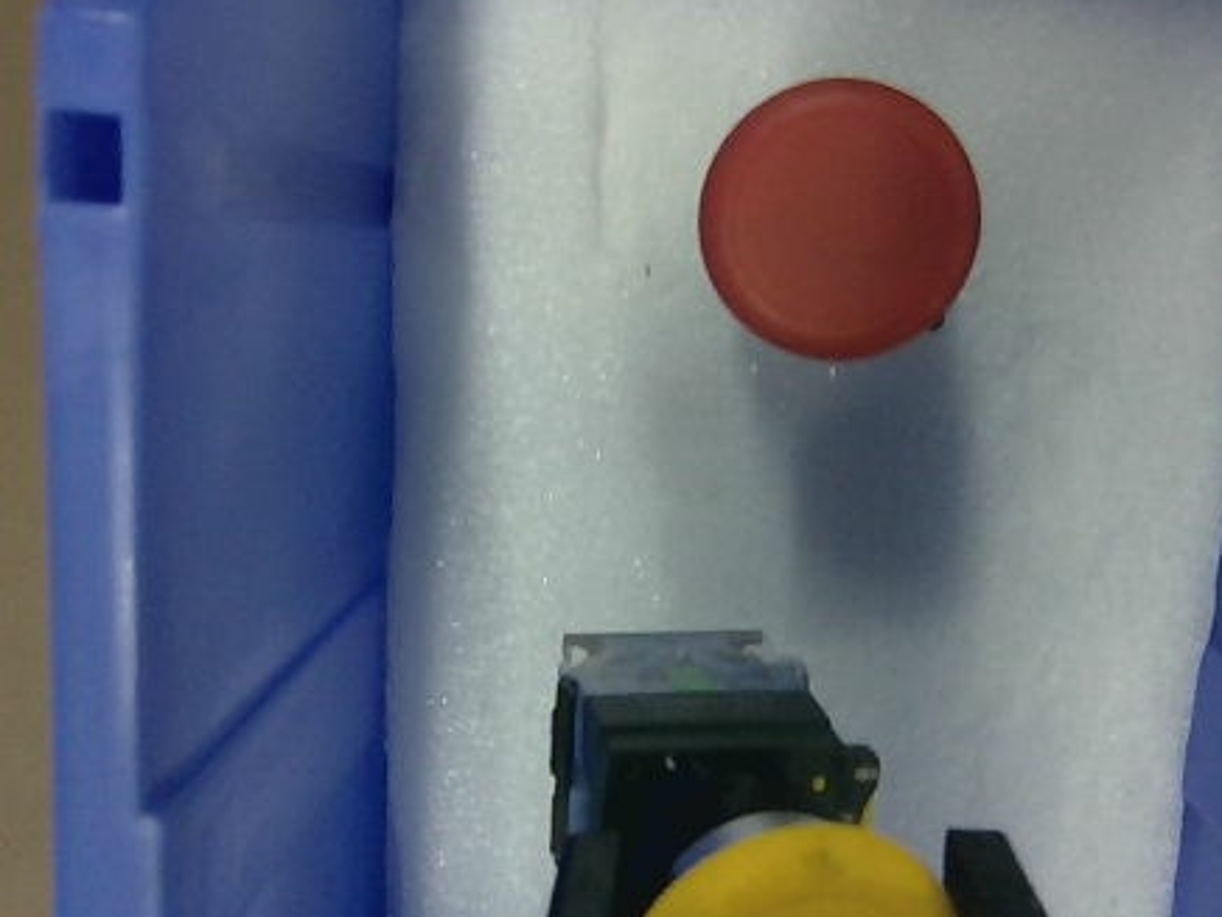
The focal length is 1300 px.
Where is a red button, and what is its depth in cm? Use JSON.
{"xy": [836, 211], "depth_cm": 18.5}
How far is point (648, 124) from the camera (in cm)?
25.0
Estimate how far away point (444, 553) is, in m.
0.26
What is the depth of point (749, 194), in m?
0.18
